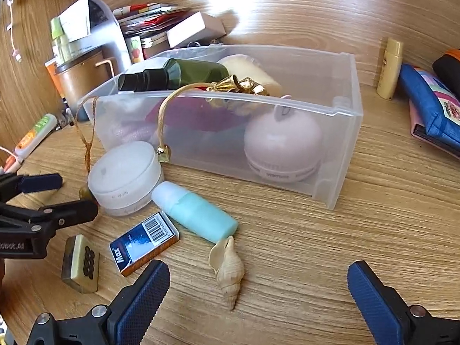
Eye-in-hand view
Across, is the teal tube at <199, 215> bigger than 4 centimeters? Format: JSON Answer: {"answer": false}
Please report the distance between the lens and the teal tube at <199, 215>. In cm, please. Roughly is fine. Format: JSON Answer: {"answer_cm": 14}
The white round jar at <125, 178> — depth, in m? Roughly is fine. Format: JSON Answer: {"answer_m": 0.15}
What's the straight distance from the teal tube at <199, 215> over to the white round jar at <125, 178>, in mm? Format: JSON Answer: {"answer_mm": 65}
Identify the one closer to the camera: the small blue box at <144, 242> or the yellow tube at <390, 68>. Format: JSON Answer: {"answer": "small blue box"}
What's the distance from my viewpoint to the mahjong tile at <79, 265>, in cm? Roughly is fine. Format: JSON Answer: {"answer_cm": 11}
